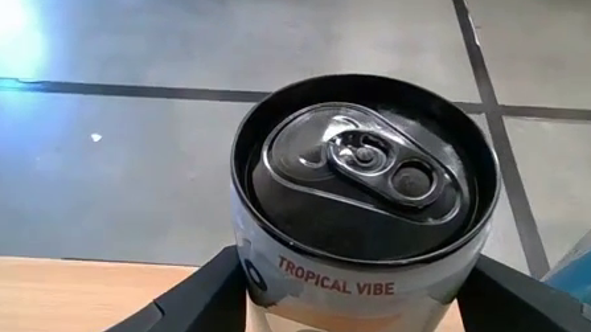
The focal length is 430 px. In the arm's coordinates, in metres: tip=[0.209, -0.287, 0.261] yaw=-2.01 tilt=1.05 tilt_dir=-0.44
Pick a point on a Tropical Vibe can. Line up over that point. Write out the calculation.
Tropical Vibe can: at (357, 240)
Going straight down, the gripper lands at: (365, 265)
Error right in the image ≈ -0.004 m
Error up in the image ≈ -0.012 m (as if seen from straight overhead; perspective puts the point's pixel above the landing spot)
Image right, in the arm's axes = (cos(yaw), sin(yaw)) = (cos(-2.01), sin(-2.01)) = (-0.425, -0.905)
Image up, in the arm's axes = (-sin(yaw), cos(yaw)) = (0.905, -0.425)
Move = error right · image right + error up · image up = -0.004 · (-0.425, -0.905) + (-0.012) · (0.905, -0.425) = (-0.009, 0.009) m
New position = tip + move = (0.209, -0.287) + (-0.009, 0.009) = (0.200, -0.278) m
Length of the move = √((-0.009)² + 0.009²) = 0.013 m
Lined up before moving (within 0.02 m)? 0.013 < 0.02, so yes
